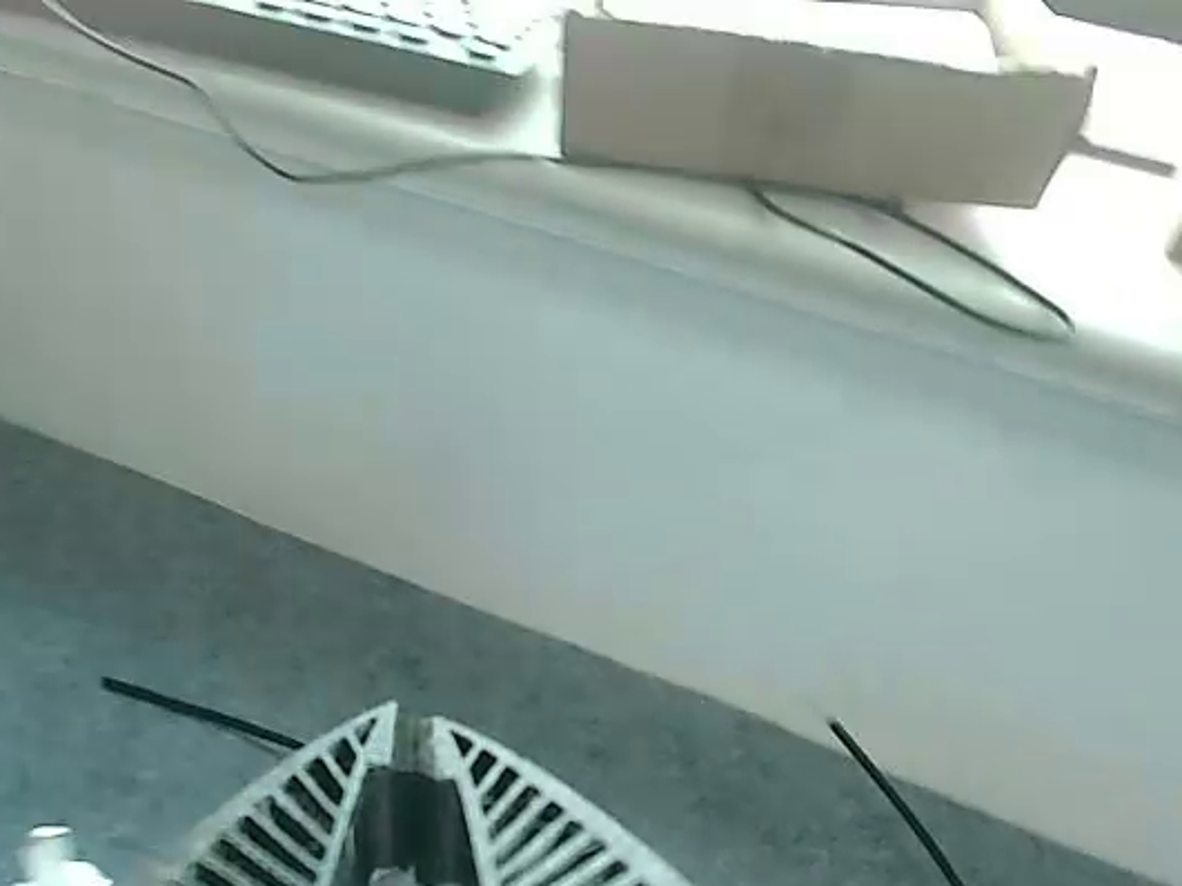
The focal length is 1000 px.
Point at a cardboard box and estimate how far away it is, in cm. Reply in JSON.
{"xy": [769, 90], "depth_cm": 35.3}
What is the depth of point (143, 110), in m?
0.433
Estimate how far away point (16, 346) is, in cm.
61.4
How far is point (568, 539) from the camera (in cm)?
52.7
